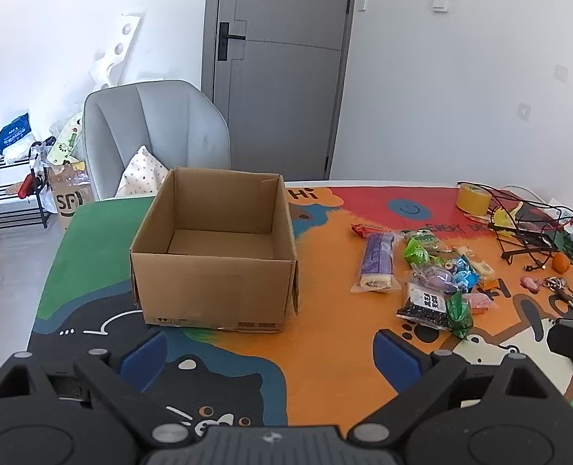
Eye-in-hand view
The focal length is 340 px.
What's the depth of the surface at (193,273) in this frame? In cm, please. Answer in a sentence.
In camera coordinates, the surface at (193,273) has a depth of 28.7 cm.

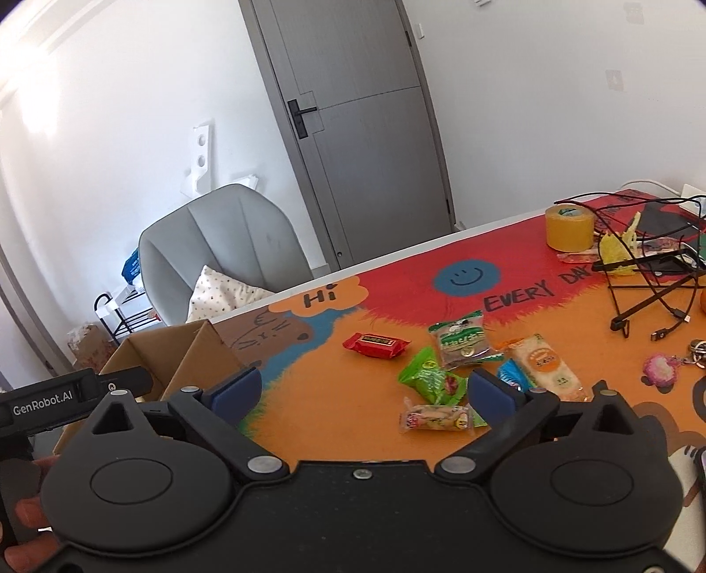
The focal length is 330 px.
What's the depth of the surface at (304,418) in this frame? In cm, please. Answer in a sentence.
In camera coordinates, the surface at (304,418) has a depth of 30.1 cm.

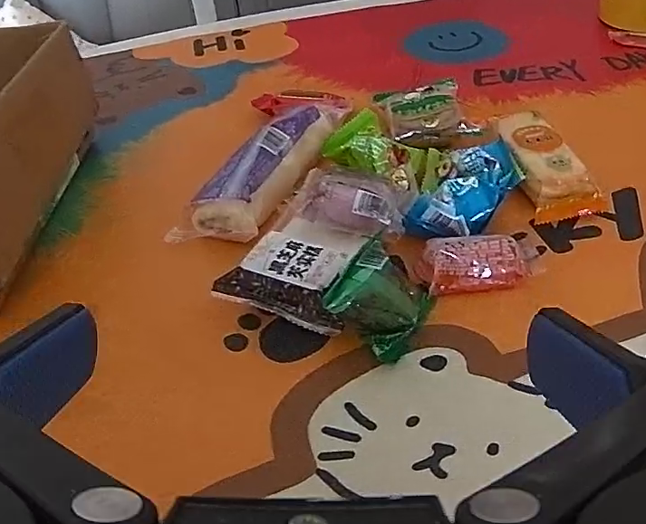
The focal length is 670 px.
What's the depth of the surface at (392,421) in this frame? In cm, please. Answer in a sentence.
In camera coordinates, the surface at (392,421) has a depth of 28.6 cm.

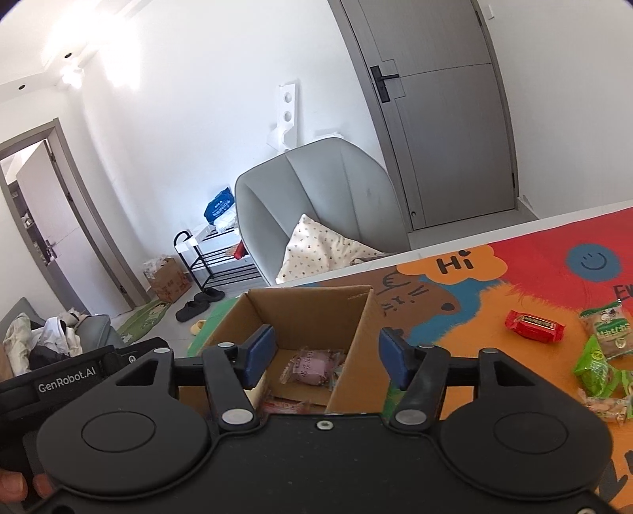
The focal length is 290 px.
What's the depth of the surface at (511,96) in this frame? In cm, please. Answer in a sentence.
In camera coordinates, the surface at (511,96) has a depth of 122.8 cm.

